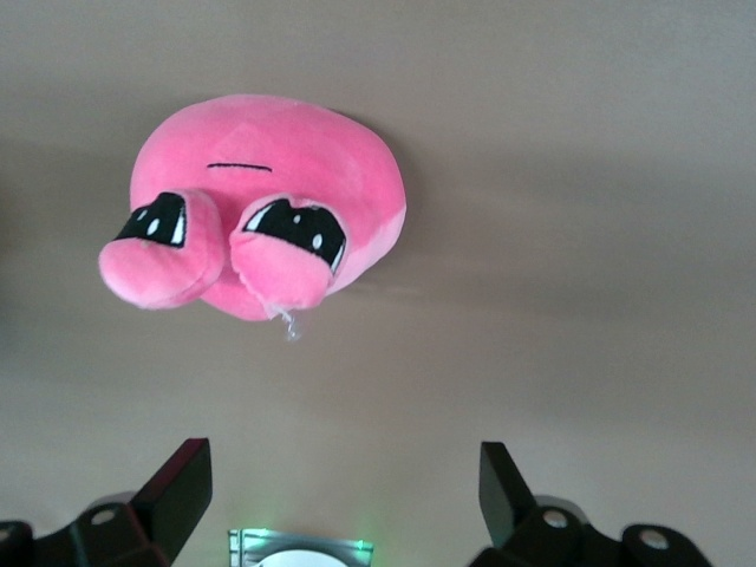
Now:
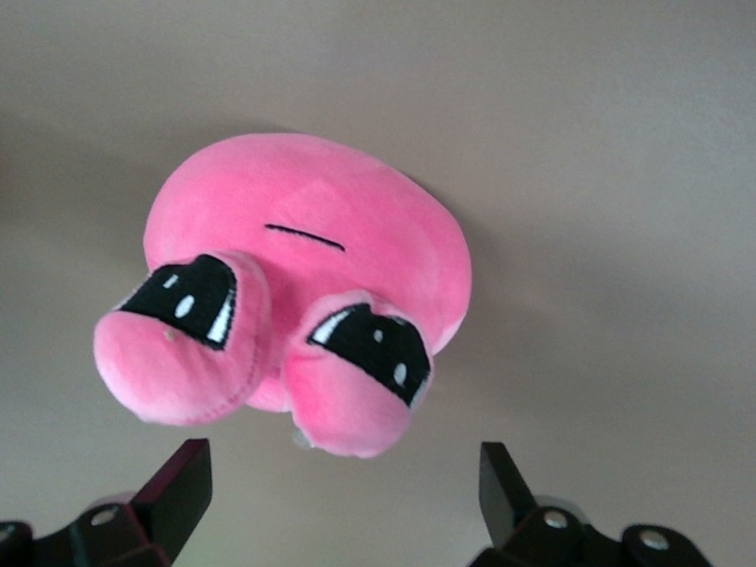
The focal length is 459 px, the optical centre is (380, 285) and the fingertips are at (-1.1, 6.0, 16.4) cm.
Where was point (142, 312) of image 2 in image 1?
[125, 237]
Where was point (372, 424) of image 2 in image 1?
[299, 276]
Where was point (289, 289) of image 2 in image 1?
[233, 207]
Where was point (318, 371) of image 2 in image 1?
[253, 248]
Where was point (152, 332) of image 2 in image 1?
[134, 246]
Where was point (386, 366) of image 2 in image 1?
[305, 237]
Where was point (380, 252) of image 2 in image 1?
[302, 167]
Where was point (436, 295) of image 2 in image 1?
[363, 195]
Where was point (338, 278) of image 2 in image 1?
[269, 191]
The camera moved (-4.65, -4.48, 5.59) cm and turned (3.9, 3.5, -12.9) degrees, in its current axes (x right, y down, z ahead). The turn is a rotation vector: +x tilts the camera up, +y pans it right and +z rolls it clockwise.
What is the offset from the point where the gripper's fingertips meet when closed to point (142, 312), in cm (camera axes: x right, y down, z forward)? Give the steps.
Same point in image 1: (125, 237)
Lens distortion: small
Without the rotation = (125, 237) rotated by (-3.9, -3.5, 12.9) degrees = (104, 207)
Disparity in y = 207 − 312 = -105 px
Pixels from centre = 207 − 285 = -78 px
Depth = (focal length × move down − pixels from centre × move ahead) / disparity = (459 × (-4.48) − (-78) × 5.59) / (-105) = (-2056.32 − (-436.02)) / (-105) = -1620.3 / (-105) = 15.4 cm
Right of the camera = (x − centre x) × depth / focal length = (142 − 380) × 15.4 / 459 = -8.0 cm
Down from the camera = (y − centre y) × depth / focal length = (312 − 285) × 15.4 / 459 = 0.9 cm
Offset = (right, down, depth) − fingertips = (-8.0, 0.9, 15.4) − (-1.1, 6.0, 16.4) = (-6.9, -5.1, -1.0) cm
Between the fingers? no
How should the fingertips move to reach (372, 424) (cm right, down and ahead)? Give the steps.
Same point in image 1: (299, 276)
Lens distortion: small
Without the rotation = (299, 276) rotated by (-3.9, -3.5, 12.9) degrees = (271, 286)
Disparity in y = 286 − 424 = -138 px
Pixels from centre = 286 − 285 = 1 px
Depth = (focal length × move down − pixels from centre × move ahead) / disparity = (459 × (-4.48) − 1 × 5.59) / (-138) = (-2056.32 − 5.59) / (-138) = -2061.91 / (-138) = 14.9 cm
Right of the camera = (x − centre x) × depth / focal length = (372 − 380) × 14.9 / 459 = -0.3 cm
Down from the camera = (y − centre y) × depth / focal length = (424 − 285) × 14.9 / 459 = 4.5 cm
Offset = (right, down, depth) − fingertips = (-0.3, 4.5, 14.9) − (-1.1, 6.0, 16.4) = (0.8, -1.5, -1.5) cm
Between the fingers? maybe
